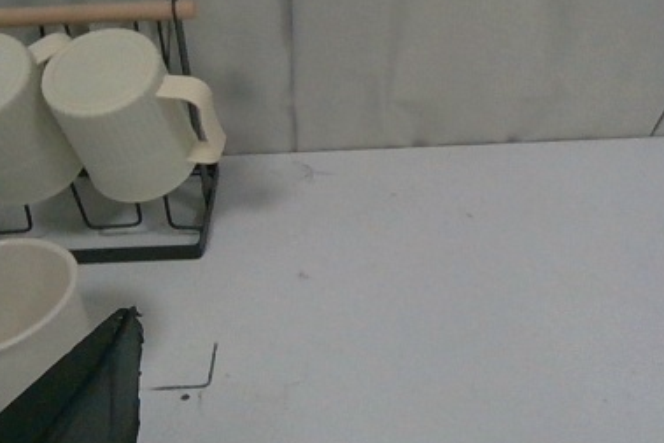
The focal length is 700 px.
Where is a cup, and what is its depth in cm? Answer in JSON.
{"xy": [113, 95], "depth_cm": 42.7}
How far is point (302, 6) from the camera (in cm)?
56.0
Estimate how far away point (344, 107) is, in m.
0.631
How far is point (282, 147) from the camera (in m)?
0.658
